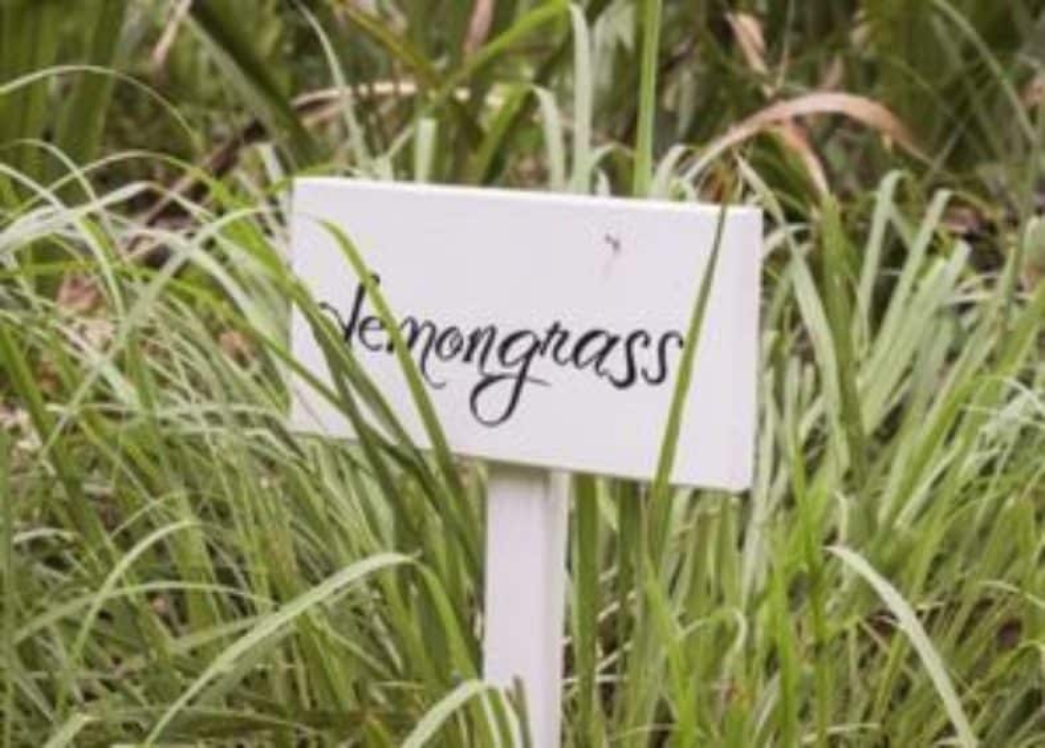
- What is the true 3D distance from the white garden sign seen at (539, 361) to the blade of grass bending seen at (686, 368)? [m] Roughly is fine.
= 0.1
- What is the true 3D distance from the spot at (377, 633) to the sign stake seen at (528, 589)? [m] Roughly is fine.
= 0.2
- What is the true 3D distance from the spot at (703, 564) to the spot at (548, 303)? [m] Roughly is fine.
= 0.2
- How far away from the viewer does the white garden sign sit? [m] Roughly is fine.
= 2.0
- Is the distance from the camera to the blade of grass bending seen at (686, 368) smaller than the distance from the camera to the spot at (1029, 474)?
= Yes.
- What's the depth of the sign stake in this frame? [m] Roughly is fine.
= 2.0
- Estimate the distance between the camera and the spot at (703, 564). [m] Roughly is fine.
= 2.1
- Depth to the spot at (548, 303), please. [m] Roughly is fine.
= 2.0
